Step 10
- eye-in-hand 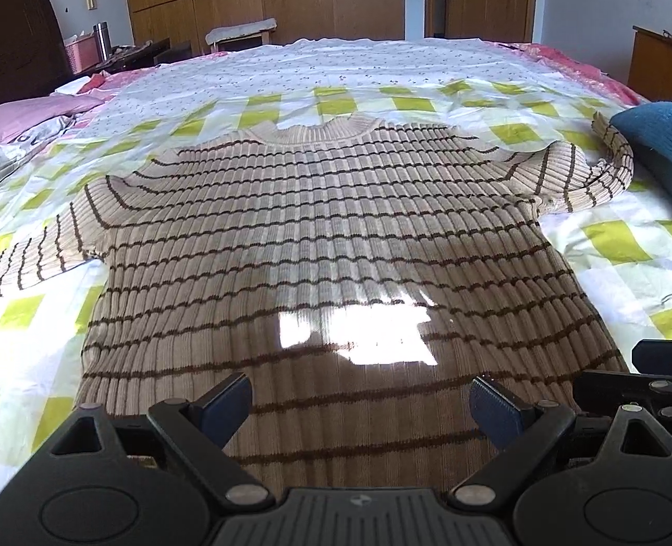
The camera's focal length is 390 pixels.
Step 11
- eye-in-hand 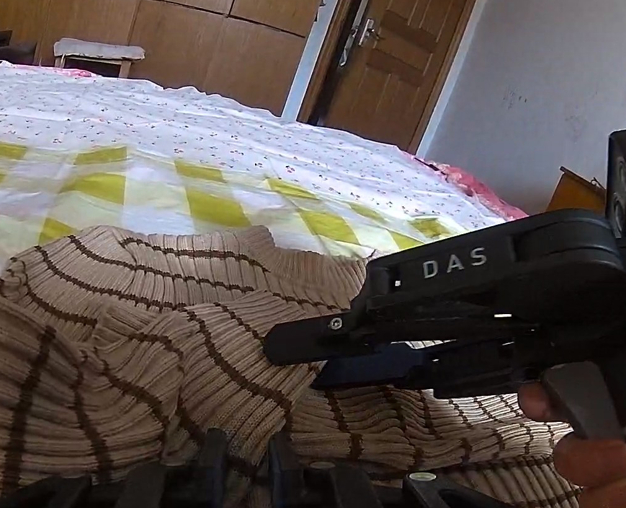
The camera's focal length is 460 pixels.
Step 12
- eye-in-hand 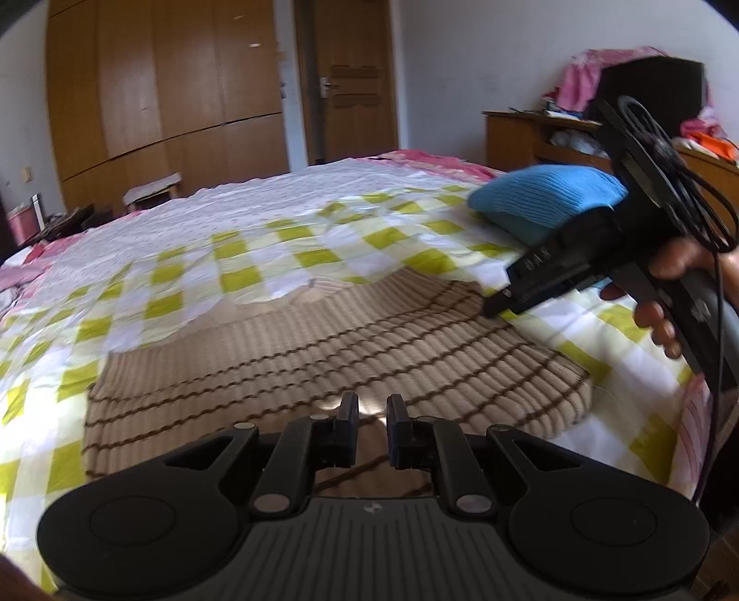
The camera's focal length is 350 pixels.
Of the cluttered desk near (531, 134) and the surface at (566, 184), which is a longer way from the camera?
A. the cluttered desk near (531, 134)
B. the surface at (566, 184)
A
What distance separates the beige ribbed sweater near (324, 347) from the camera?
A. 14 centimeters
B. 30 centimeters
B
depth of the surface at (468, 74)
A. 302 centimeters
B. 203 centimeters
B
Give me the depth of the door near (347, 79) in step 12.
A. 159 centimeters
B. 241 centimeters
B
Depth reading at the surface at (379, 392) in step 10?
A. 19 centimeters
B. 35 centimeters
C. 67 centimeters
A
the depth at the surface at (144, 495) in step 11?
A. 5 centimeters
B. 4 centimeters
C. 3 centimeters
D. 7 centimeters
D
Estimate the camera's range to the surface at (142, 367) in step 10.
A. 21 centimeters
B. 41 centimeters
A
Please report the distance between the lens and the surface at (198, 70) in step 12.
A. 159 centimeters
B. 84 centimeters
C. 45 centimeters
A
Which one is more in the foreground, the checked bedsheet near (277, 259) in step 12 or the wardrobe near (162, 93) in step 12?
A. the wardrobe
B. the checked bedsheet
B
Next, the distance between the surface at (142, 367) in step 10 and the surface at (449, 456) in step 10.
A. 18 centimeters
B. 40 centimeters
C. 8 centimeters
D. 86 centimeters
A
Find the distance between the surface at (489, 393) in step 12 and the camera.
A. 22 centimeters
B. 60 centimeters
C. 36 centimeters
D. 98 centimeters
A
